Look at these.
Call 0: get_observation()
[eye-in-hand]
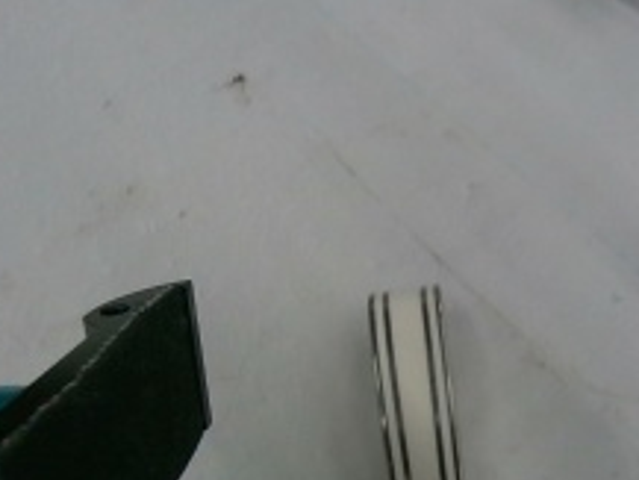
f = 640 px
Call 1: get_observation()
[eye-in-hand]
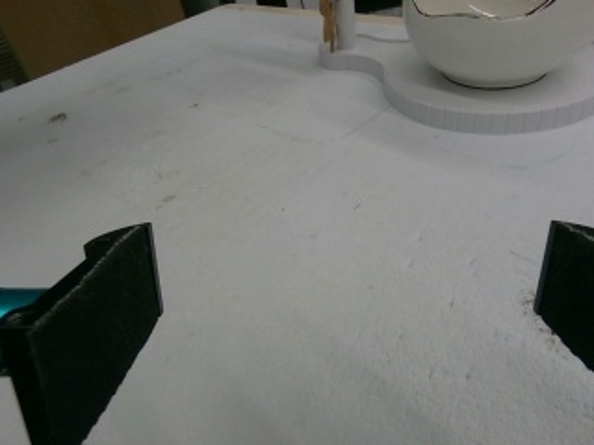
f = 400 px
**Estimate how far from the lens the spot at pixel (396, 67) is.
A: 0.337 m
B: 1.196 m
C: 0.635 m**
A: 0.337 m

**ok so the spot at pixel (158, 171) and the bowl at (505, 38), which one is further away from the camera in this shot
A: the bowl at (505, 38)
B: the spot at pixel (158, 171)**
B: the spot at pixel (158, 171)

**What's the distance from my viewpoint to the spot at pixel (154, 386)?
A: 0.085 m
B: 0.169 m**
B: 0.169 m

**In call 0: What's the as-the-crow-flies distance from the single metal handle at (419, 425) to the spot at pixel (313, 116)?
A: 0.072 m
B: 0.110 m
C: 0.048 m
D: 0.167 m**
B: 0.110 m

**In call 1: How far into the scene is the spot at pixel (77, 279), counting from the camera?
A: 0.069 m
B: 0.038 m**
A: 0.069 m

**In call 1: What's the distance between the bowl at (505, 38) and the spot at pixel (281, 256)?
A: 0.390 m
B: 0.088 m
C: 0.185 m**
C: 0.185 m

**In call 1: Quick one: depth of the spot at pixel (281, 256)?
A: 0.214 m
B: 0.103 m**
A: 0.214 m

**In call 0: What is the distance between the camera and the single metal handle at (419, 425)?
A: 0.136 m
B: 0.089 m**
A: 0.136 m

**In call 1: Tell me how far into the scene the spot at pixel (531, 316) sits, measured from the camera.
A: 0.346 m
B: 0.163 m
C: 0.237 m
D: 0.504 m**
B: 0.163 m

